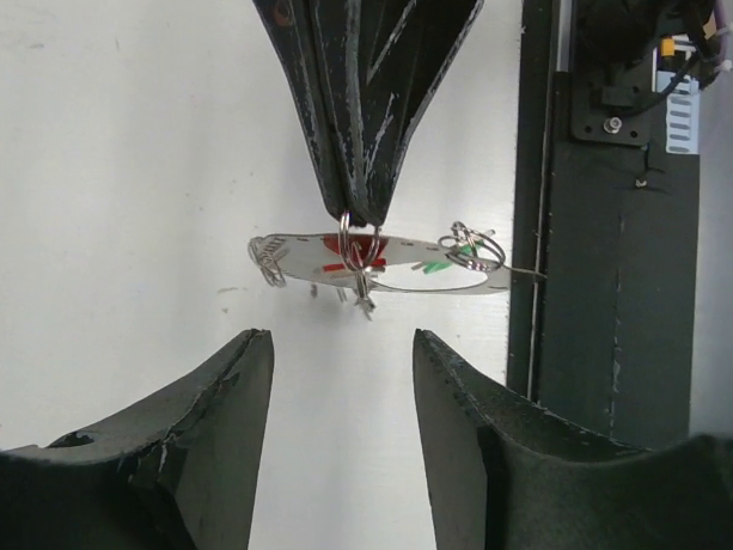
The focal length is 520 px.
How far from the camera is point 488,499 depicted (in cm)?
7.2

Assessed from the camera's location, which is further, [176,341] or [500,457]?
[176,341]

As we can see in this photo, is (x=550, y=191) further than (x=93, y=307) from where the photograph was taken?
Yes

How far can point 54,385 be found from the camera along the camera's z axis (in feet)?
1.325

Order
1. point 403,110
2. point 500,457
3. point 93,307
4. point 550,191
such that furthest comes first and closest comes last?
point 550,191, point 93,307, point 403,110, point 500,457

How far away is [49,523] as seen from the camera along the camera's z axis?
0.147 feet

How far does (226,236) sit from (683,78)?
0.421 meters

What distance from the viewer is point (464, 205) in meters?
0.440

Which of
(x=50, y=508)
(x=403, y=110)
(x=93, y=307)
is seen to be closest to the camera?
(x=50, y=508)

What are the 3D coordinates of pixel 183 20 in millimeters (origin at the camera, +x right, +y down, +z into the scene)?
(-157, -218, 439)

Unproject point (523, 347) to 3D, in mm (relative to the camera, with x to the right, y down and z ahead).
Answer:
(130, 60, 437)

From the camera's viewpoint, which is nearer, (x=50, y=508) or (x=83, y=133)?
(x=50, y=508)

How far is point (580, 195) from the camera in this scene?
0.449 metres

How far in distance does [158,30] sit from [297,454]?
375mm

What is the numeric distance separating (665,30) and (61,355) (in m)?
0.525

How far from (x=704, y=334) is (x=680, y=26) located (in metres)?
0.245

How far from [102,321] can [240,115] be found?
0.670 feet

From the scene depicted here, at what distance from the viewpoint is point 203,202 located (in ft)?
1.396

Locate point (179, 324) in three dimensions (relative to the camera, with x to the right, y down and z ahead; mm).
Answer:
(-152, 40, 415)

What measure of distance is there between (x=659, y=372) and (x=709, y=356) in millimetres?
47

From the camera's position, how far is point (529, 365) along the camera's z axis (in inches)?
17.21

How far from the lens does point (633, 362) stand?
1.438ft

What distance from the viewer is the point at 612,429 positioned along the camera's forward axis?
0.431 m
